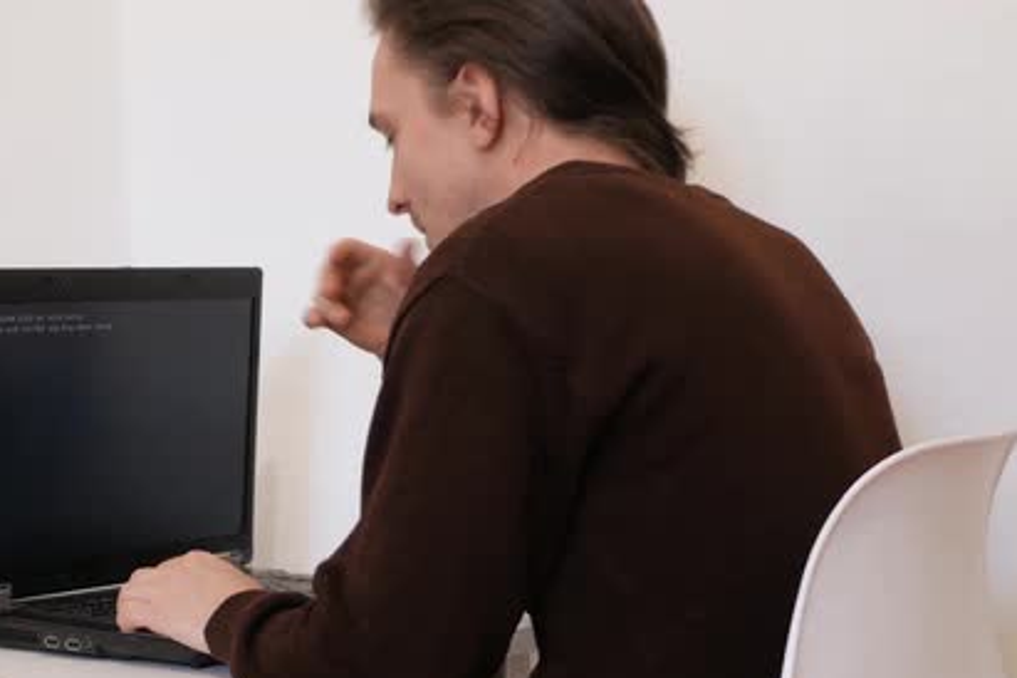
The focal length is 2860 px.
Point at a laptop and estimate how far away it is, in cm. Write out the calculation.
Position in the image: (97, 446)
Endpoints: (33, 649), (157, 273)
Apparent span = √((157 − 33)² + (649 − 273)²) = 396 px
Physical span ≈ 35.8 cm
Distance = focal length × physical span / apparent span = 2860 × 35.8 / 396 = 258.6 cm
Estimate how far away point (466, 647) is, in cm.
196.9
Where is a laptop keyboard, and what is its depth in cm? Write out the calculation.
Position in the image: (105, 600)
Endpoints: (21, 612), (310, 580)
Apparent span = √((310 − 21)² + (612 − 580)²) = 291 px
Physical span ≈ 25.5 cm
Distance = focal length × physical span / apparent span = 2860 × 25.5 / 291 = 250.6 cm
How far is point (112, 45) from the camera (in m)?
3.145
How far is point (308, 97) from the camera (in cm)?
303.7
